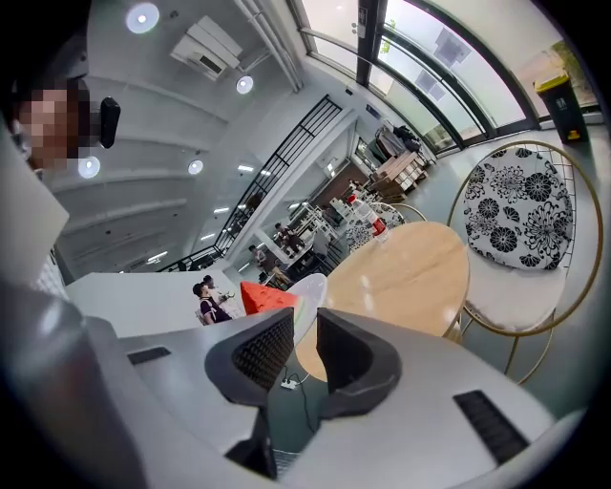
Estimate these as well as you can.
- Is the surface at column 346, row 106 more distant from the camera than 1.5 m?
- yep
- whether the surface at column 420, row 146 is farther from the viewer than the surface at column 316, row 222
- nope
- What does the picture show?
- A wide-angle view past a dark two-jawed gripper into a large indoor space with a light wooden table, a chair with a floral-patterned back, and people in the background.
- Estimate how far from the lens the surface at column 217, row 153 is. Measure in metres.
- Estimated at 3.92 m.
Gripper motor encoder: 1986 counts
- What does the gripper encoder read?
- 1986 counts
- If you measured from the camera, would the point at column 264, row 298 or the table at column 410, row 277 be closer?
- It looks like the point at column 264, row 298 is nearer.
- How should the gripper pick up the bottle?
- Grasp it gently around the middle and keep it upright so it isn't crushed or tipped over.
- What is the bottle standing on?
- The wooden table
